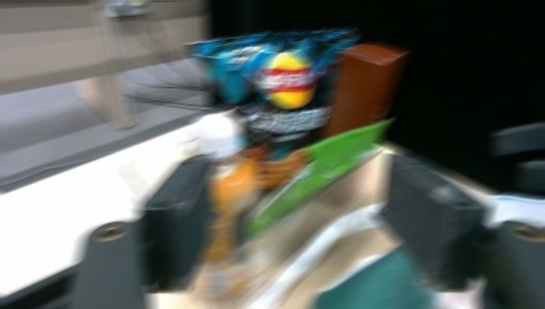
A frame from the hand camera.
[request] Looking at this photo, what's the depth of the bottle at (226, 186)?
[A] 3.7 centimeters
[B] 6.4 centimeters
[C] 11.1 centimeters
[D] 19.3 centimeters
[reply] [D]
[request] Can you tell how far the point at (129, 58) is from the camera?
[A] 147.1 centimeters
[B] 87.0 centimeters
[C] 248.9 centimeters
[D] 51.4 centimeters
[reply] [A]
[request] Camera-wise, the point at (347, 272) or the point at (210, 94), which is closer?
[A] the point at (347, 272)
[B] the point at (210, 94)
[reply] [A]
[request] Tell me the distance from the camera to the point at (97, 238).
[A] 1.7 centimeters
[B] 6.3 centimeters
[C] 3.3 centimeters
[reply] [B]
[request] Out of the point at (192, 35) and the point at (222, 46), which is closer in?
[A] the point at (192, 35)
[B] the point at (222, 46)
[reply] [B]
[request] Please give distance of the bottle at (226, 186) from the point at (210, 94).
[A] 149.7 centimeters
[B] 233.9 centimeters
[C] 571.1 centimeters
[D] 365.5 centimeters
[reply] [A]
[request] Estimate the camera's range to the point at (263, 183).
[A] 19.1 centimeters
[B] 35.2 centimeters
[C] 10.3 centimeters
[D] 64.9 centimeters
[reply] [B]
